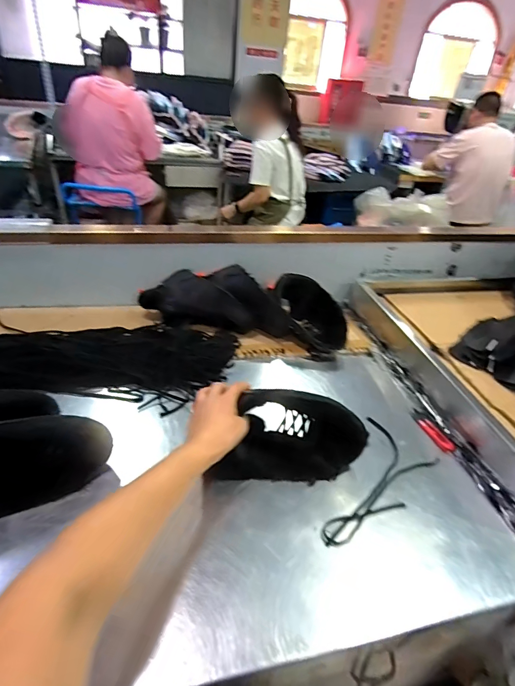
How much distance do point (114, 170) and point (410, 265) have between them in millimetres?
1474

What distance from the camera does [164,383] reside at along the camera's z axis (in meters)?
0.653

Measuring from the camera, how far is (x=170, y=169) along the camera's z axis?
2.076 meters

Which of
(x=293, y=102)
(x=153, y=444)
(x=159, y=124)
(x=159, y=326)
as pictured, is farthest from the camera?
(x=159, y=124)

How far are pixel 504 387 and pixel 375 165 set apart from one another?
7.302 feet

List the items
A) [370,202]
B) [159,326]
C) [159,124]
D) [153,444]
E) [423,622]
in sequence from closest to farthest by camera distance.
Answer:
[423,622] < [153,444] < [159,326] < [370,202] < [159,124]

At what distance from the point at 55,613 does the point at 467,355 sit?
77.0cm

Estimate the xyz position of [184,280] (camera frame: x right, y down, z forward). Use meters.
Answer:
(-0.146, -0.125, 0.759)

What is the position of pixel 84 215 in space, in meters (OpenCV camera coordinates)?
(-0.922, -0.682, 2.036)

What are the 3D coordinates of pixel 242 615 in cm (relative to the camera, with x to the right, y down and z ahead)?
(-1.7, 29.5, 41.3)

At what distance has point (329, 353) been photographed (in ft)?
2.578

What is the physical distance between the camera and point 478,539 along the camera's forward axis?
1.667 feet

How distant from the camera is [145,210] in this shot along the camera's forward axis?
206.7 cm

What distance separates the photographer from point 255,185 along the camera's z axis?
1.825 meters

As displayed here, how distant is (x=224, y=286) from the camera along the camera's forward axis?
2.539 ft

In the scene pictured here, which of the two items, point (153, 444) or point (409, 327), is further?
point (409, 327)

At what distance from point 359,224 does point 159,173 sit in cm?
110.4

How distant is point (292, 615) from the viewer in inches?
16.56

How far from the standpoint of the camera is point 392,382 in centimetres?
73.5

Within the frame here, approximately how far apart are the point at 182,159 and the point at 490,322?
72.91 inches

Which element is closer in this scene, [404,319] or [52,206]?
[404,319]

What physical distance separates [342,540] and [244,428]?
190 millimetres

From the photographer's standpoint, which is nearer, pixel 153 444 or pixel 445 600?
pixel 445 600
